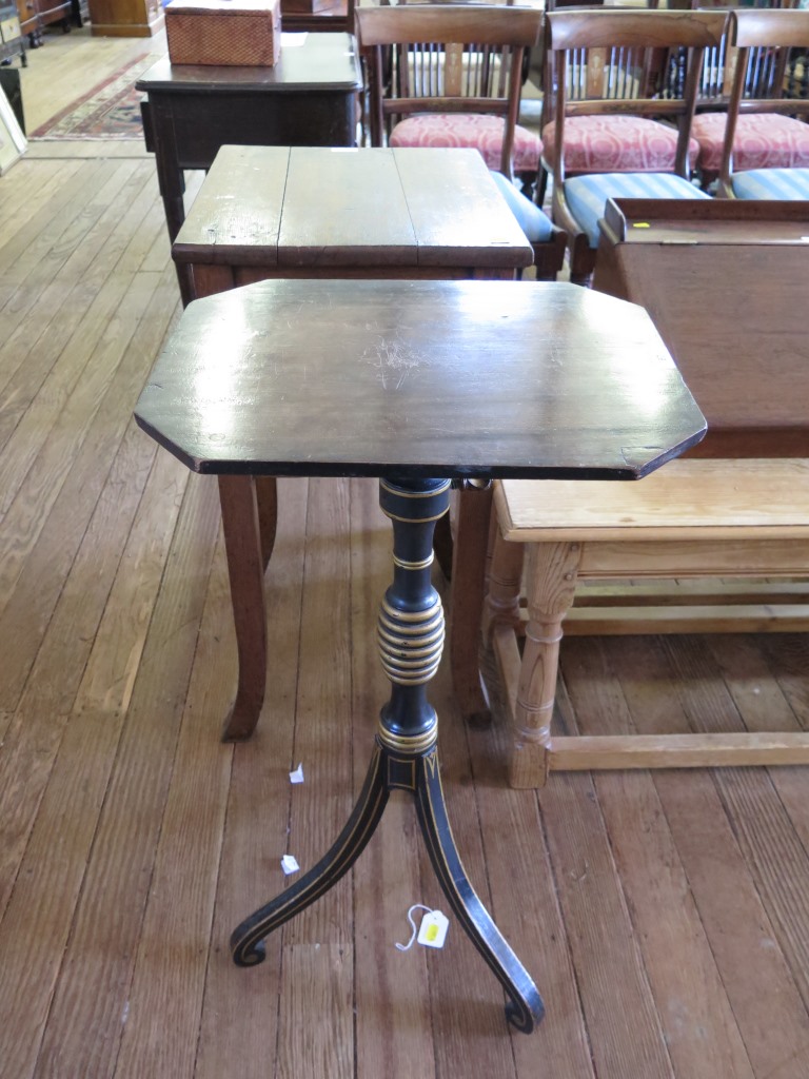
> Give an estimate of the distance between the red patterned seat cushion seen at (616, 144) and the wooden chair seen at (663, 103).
About 0.16 metres
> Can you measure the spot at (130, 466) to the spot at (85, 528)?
About 0.28 metres
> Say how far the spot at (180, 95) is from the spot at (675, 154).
About 1.42 metres
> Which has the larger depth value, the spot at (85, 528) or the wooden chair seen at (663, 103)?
The wooden chair seen at (663, 103)
